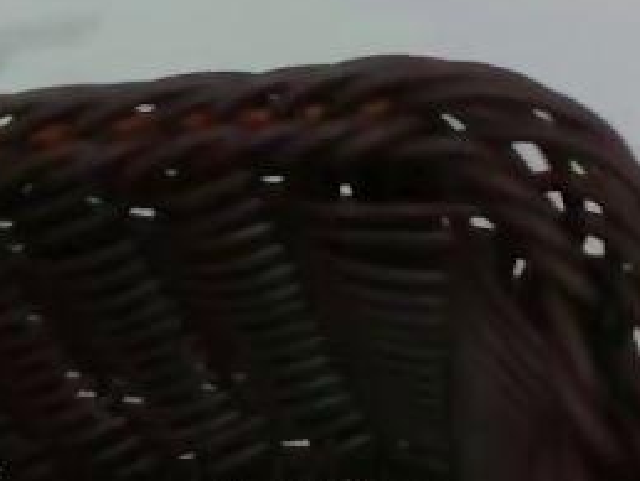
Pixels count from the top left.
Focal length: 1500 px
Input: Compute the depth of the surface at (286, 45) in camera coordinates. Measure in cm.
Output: 48.0 centimetres
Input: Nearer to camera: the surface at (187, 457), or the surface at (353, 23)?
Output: the surface at (187, 457)
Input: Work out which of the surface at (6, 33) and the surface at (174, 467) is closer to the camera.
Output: the surface at (174, 467)
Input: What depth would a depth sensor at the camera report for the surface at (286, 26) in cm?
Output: 48.5 centimetres
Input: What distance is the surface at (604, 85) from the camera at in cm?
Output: 46.9 centimetres
